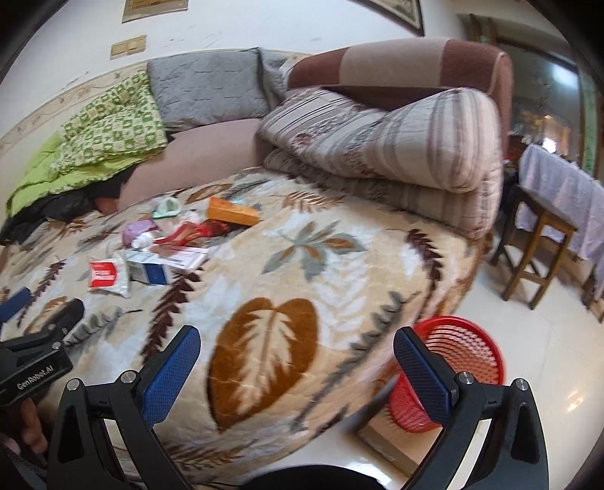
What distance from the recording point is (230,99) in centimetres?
75.2

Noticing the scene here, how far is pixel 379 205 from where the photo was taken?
0.48m

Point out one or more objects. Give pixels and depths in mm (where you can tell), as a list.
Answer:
- wooden stool [536,245]
- cardboard box [389,441]: 326 mm
- red mesh basket [464,362]
- cloth-covered table [566,196]

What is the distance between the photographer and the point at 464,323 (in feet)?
1.11

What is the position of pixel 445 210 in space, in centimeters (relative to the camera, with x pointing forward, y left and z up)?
(38.9, -29.4, 10.0)

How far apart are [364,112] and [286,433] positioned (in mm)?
803

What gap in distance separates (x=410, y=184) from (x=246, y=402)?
19.41 inches

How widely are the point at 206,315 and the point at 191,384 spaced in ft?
0.27

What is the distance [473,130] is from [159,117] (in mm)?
882

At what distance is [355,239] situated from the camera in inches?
14.47

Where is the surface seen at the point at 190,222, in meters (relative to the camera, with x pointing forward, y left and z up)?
(0.377, 0.191, 0.067)

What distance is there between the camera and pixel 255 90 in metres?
0.78

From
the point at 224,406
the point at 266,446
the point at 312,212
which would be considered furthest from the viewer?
the point at 312,212

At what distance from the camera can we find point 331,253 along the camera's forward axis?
0.34 metres

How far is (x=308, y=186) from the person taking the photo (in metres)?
0.60

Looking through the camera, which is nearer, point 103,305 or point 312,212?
point 103,305

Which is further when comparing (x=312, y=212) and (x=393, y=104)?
(x=393, y=104)

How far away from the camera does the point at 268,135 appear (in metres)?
0.70
